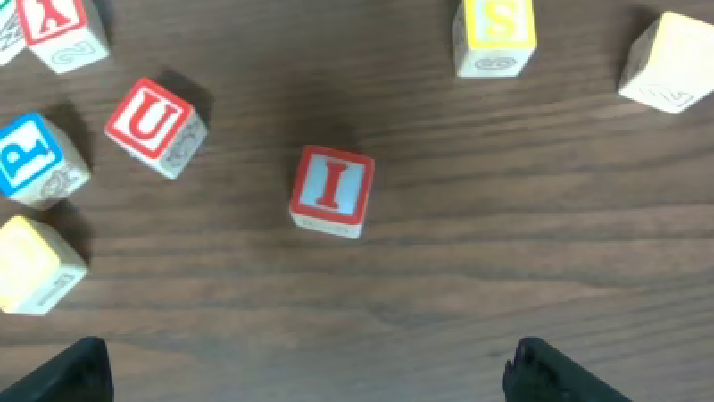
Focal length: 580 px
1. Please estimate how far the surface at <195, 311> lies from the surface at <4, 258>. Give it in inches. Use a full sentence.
In the real scene, the surface at <195, 311> and the surface at <4, 258> are separated by 3.2in, point to point.
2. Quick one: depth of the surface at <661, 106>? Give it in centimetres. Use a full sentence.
The camera is separated from the surface at <661, 106> by 27.9cm.
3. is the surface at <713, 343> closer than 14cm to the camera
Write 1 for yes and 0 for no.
0
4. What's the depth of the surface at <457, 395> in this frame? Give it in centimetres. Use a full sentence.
Along the camera's viewing axis, the surface at <457, 395> is 25.2cm out.
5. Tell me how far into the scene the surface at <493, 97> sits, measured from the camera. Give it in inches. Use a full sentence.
The estimated depth of the surface at <493, 97> from the camera is 11.1in.
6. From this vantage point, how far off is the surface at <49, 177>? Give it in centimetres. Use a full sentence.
The camera sees the surface at <49, 177> at a depth of 24.1cm.
